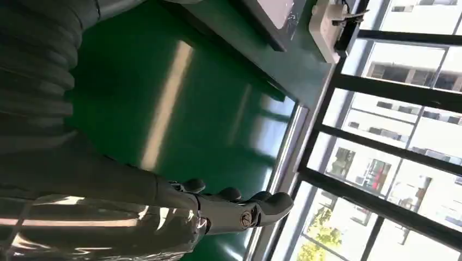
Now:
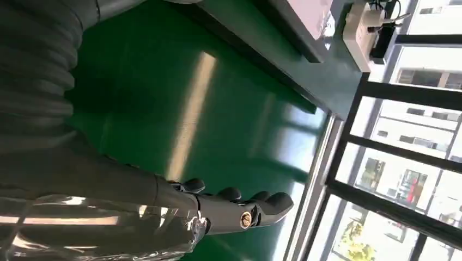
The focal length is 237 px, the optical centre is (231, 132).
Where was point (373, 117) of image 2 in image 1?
[345, 108]
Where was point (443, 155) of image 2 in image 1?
[404, 145]
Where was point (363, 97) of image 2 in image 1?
[336, 89]
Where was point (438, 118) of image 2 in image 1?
[403, 112]
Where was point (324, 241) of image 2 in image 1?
[294, 226]
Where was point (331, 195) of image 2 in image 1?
[302, 182]
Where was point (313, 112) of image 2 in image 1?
[282, 101]
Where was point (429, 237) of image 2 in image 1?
[386, 220]
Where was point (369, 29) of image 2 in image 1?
[333, 22]
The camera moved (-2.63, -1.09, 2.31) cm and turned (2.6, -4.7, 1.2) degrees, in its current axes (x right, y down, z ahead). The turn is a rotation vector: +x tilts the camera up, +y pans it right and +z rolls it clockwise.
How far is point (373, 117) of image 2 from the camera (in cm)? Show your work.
Match in image 1: (345, 108)
Lens distortion: small
Corrected for the turn = (345, 108) rotated by (-2.6, 4.7, -1.2) degrees = (369, 115)
Disparity in x = 369 - 373 = -4 px, too small to triangulate
Estimated depth ~ 239.2 cm
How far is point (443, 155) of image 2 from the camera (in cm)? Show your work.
Match in image 1: (404, 145)
Lens distortion: small
Corrected for the turn = (404, 145) rotated by (-2.6, 4.7, -1.2) degrees = (437, 153)
Disparity in x = 437 - 443 = -6 px, too small to triangulate
Estimated depth ~ 208.9 cm
